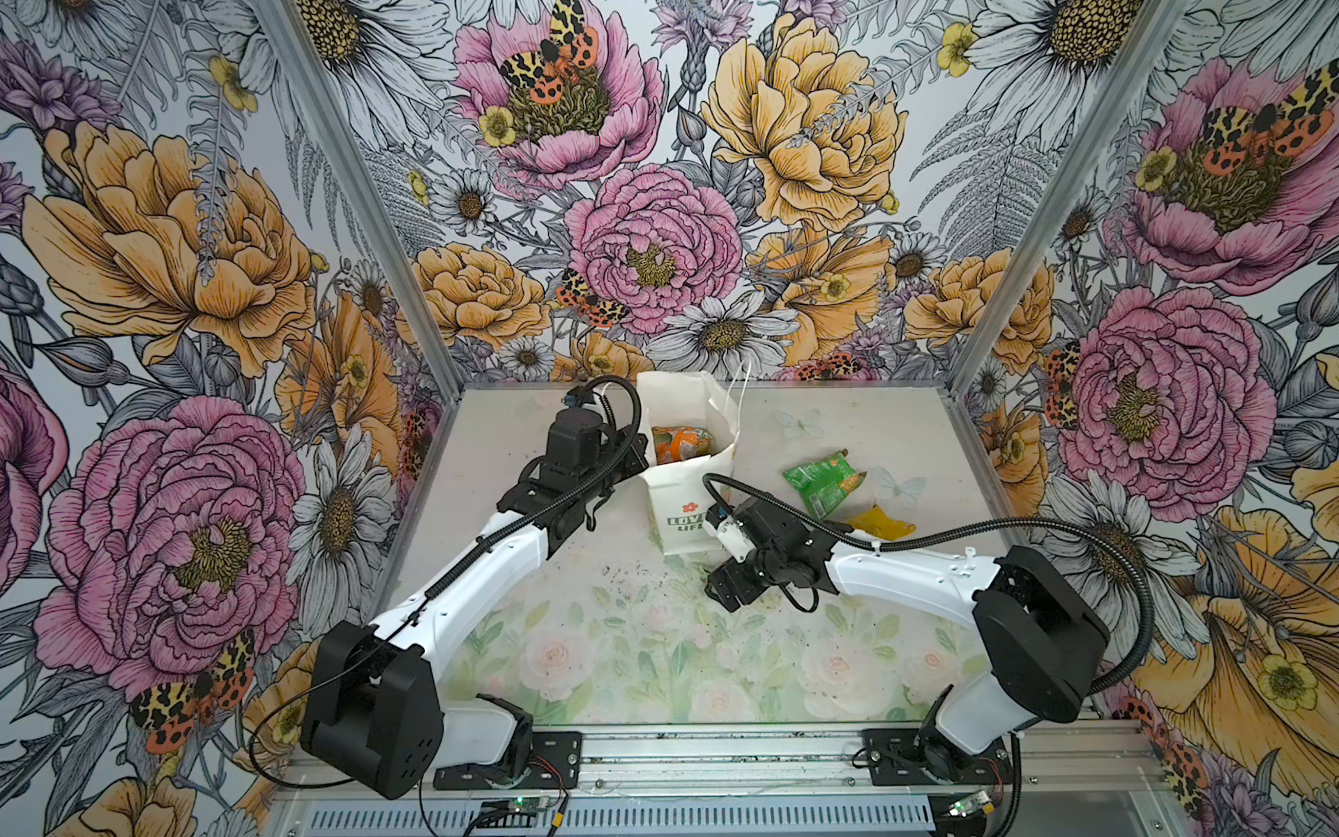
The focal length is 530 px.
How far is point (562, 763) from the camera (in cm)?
74.9
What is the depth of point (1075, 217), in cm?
91.0
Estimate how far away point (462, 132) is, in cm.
85.5
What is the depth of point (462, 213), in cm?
95.7
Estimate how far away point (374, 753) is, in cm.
41.7
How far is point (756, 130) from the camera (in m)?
0.859
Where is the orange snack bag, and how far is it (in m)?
(671, 444), 0.962 m
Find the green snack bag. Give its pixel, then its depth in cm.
(828, 484), 100.4 cm
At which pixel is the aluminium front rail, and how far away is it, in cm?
(619, 762), 76.9 cm
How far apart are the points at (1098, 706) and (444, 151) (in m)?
1.388
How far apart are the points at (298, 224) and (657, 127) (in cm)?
56.1
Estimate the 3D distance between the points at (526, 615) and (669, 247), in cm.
71.4
